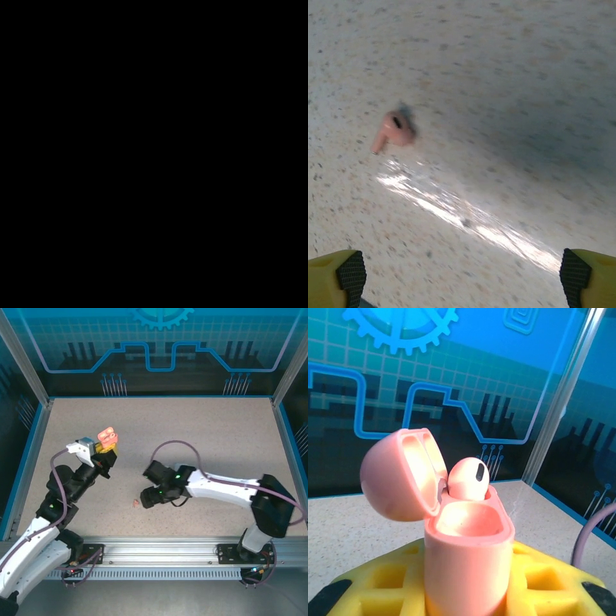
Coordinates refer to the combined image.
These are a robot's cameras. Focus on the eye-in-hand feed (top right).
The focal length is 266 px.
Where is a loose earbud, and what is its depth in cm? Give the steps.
Location: (394, 130)
Endpoints: (386, 114), (394, 144)
Apparent size = sqrt((394 - 386)**2 + (144 - 114)**2) = 31 px
Physical size ~ 1.9 cm
Distance from the camera = focal length * physical size / apparent size = 266 * 1.9 / 31 = 16.3 cm
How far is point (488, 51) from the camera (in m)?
0.15
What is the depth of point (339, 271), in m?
0.08
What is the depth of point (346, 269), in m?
0.08
